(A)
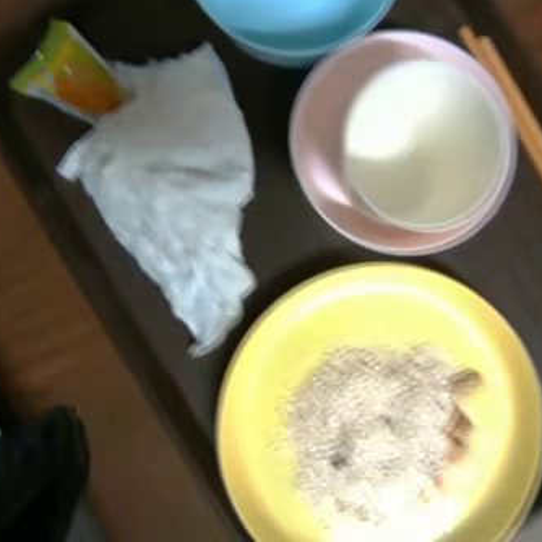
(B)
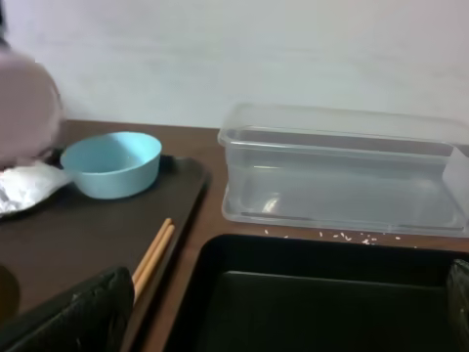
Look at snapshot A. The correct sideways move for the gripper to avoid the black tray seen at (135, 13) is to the right.
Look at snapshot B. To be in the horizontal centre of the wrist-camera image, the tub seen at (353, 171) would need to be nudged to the left.
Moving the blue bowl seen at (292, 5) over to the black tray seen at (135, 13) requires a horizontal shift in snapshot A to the left.
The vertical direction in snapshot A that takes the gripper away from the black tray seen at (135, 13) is down.
